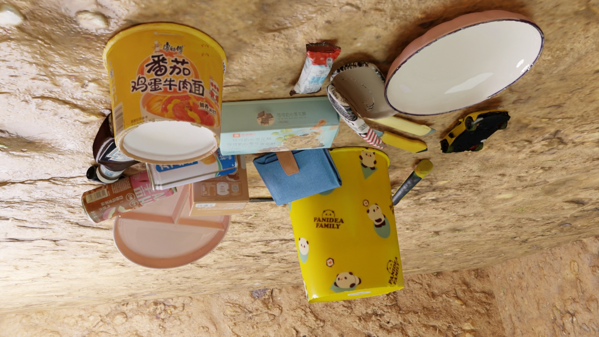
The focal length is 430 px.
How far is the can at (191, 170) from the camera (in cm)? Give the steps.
Opposite edges: (149, 177), (237, 159)
Actual size ≈ 14.2 cm
Apparent size = √((237 - 149)² + (177 - 159)²) = 90 px
Distance from the camera = focal length · actual size / apparent size = 430 · 14.2 / 90 = 67.8 cm
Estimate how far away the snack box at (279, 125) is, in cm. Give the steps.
Opposite edges: (220, 128), (339, 122)
Actual size ≈ 17.3 cm
Apparent size = √((339 - 220)² + (128 - 122)²) = 119 px
Distance from the camera = focal length · actual size / apparent size = 430 · 17.3 / 119 = 62.5 cm
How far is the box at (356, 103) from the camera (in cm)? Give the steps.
Opposite edges: (343, 65), (384, 147)
Actual size ≈ 12.7 cm
Apparent size = √((384 - 343)² + (147 - 65)²) = 92 px
Distance from the camera = focal length · actual size / apparent size = 430 · 12.7 / 92 = 59.4 cm
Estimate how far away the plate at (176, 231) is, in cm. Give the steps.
Opposite edges: (130, 261), (228, 215)
Actual size ≈ 21.6 cm
Apparent size = √((228 - 130)² + (261 - 215)²) = 108 px
Distance from the camera = focal length · actual size / apparent size = 430 · 21.6 / 108 = 86.0 cm
